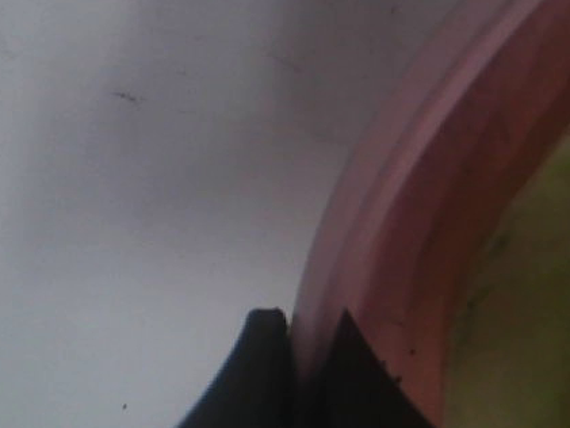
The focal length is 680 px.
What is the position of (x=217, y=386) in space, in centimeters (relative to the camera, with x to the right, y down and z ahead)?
(-0.9, 2.3, 9.0)

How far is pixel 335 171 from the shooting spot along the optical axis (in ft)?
0.649

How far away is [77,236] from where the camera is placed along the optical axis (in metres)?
0.187

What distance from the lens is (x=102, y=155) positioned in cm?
18.0

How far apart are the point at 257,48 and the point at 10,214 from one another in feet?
0.259

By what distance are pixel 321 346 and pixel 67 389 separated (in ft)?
0.424

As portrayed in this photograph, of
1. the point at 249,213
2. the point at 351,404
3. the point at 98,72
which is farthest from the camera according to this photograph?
the point at 249,213

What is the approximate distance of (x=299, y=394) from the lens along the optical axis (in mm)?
107

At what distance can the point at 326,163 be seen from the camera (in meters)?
0.196

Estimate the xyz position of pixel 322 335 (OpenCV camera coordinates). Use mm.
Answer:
(6, 19, 105)

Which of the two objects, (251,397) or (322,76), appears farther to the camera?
(322,76)

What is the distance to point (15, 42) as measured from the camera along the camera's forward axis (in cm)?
16.4

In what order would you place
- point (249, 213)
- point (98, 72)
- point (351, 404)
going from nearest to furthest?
point (351, 404) < point (98, 72) < point (249, 213)

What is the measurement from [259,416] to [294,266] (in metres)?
0.124

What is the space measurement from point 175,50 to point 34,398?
0.363ft

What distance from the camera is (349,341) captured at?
0.102 metres

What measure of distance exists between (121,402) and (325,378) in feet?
0.446

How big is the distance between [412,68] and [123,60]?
0.080 meters

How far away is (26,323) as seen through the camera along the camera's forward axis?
0.194 m

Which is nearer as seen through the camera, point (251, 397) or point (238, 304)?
point (251, 397)

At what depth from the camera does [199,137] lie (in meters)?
0.184

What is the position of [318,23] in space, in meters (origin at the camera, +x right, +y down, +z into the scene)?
(0.009, -0.051, 0.180)

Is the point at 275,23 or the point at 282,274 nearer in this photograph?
the point at 275,23
